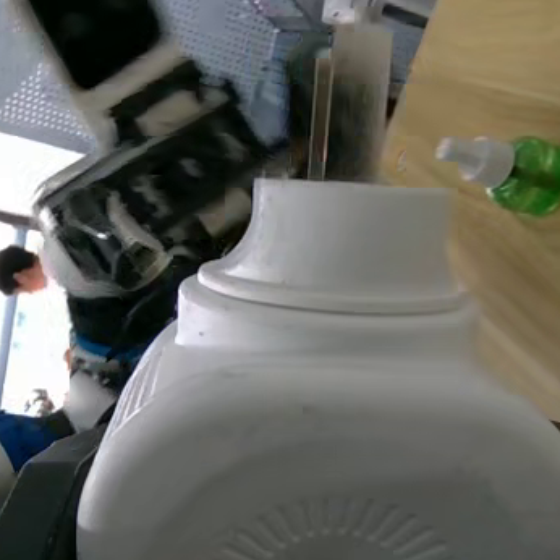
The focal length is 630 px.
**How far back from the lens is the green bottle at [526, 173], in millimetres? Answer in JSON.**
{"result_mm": 375}

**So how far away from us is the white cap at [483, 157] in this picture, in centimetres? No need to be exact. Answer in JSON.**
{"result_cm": 37}

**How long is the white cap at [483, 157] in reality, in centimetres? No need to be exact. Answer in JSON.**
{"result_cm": 5}

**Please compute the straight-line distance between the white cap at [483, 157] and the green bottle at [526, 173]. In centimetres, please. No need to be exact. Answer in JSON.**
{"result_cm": 3}

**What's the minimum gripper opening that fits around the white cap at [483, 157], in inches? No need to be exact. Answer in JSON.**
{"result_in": 1}

